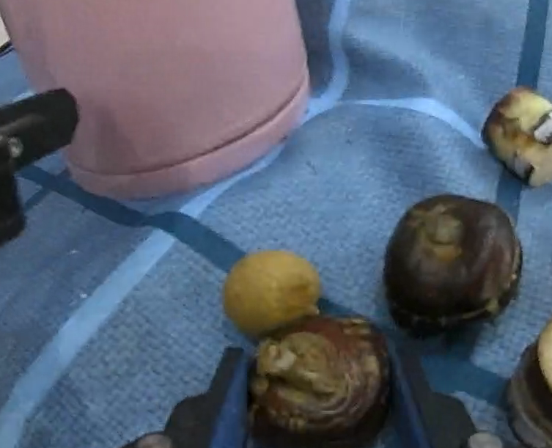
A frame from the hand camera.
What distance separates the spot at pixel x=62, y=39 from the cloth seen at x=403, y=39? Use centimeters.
Around 15.8 centimeters, point to point.

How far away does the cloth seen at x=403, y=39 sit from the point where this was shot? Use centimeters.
20.7 centimeters, roughly.

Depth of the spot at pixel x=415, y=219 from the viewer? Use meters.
The depth is 0.130 meters.

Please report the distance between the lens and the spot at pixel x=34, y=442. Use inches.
It's 4.4 inches away.

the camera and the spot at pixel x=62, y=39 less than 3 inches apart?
No

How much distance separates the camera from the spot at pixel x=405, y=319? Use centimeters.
The depth is 12.4 centimeters.

